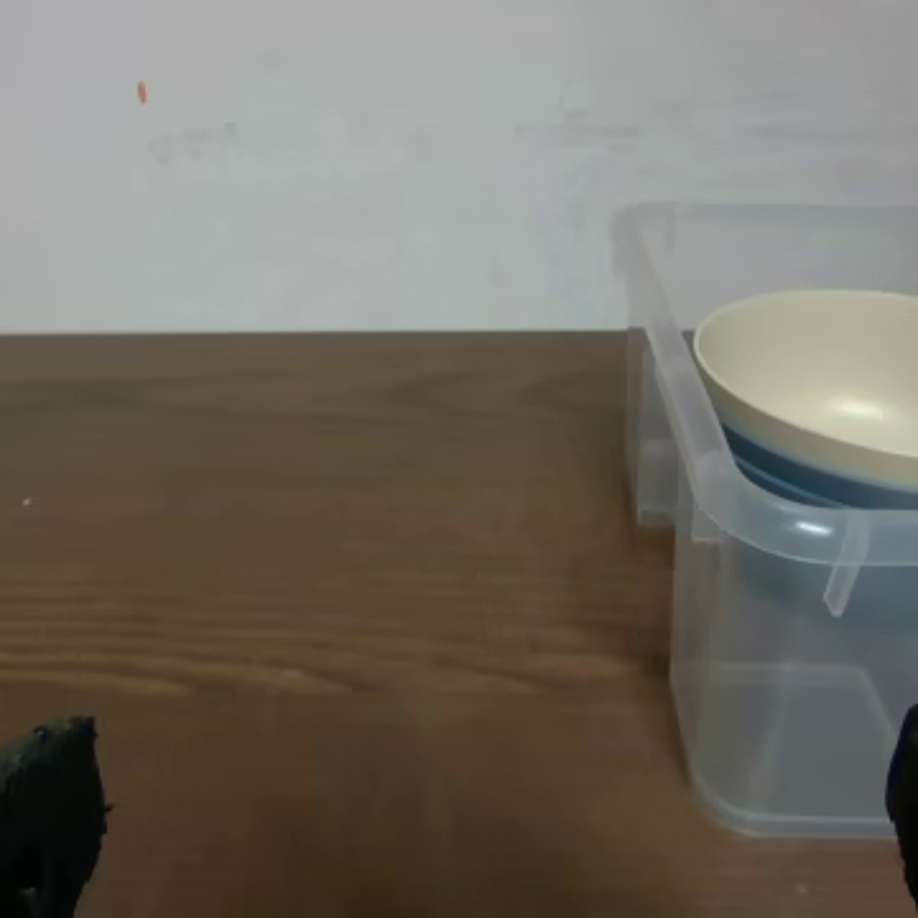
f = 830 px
1. Tell me whether the cream bowl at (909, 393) sits left of the fingers.
no
2. fingertips to the cream bowl, forward component along the gripper's pointing direction only? Roughly is fine.
304 millimetres
